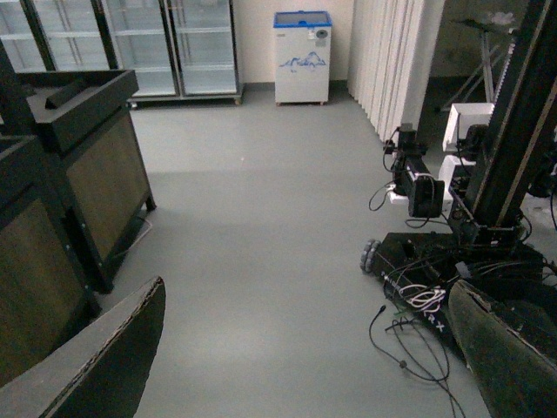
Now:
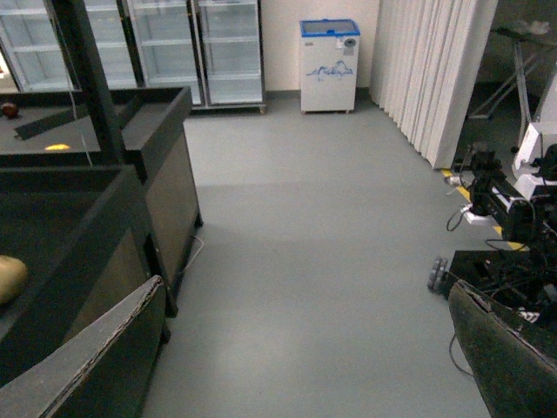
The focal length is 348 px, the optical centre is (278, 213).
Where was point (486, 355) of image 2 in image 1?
on the gripper
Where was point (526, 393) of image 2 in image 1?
on the gripper
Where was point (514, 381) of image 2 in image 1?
on the gripper
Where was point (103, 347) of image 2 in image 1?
on the gripper
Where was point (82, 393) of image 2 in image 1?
on the gripper
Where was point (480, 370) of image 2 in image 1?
on the gripper
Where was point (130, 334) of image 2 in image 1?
on the gripper
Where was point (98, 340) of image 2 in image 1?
on the gripper
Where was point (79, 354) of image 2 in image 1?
on the gripper
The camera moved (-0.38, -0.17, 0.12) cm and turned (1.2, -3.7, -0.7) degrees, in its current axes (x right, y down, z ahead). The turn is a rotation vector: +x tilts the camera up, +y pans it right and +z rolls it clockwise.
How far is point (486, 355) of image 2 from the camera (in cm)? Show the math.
Same point in image 1: it moves with the camera, so can't triangulate
Estimated depth ~ 8.4 cm
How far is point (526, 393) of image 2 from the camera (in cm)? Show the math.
Same point in image 1: it moves with the camera, so can't triangulate
Estimated depth ~ 7.3 cm
